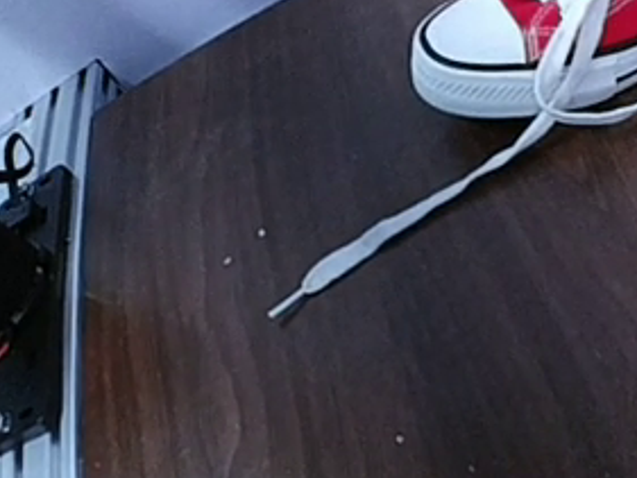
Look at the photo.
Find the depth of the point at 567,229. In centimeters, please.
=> The point at 567,229 sits about 30.1 cm away.
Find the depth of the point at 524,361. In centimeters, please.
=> The point at 524,361 sits about 27.8 cm away.
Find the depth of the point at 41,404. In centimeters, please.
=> The point at 41,404 sits about 38.5 cm away.
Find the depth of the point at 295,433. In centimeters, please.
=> The point at 295,433 sits about 31.1 cm away.
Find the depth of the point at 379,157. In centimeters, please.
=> The point at 379,157 sits about 37.6 cm away.
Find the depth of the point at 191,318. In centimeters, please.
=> The point at 191,318 sits about 37.8 cm away.
